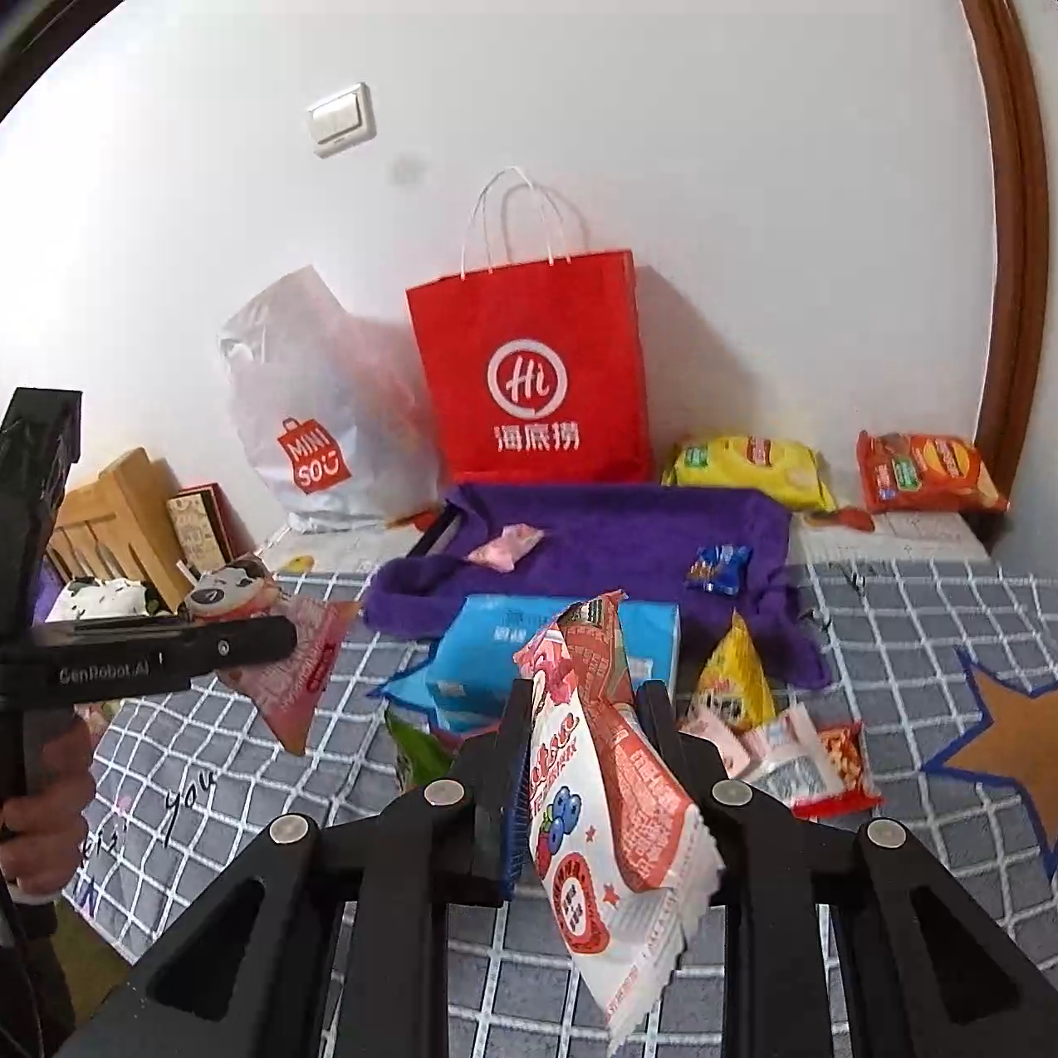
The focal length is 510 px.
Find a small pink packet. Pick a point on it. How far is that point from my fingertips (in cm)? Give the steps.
Where the fingertips would meet: pixel (592, 706), depth ≈ 12.9 cm
Small pink packet: pixel (502, 552), depth ≈ 47.7 cm
Forward = object depth − fingertip depth = 47.7 − 12.9 = 34.8 cm
Right of the fingertips ≈ -8.1 cm
Down from the fingertips ≈ -4.8 cm
Distance = √(forward² + right² + down²) = √(34.8² + (-8.1)² + (-4.8)²) = 36.1 cm
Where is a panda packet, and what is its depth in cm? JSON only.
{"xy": [626, 856], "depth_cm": 6.6}
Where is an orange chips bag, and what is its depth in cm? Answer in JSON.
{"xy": [903, 470], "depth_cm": 49.9}
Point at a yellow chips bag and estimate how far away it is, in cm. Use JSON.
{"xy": [783, 470], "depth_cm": 52.7}
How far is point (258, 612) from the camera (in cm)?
18.4
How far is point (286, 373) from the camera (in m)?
0.453
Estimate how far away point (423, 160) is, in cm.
43.0
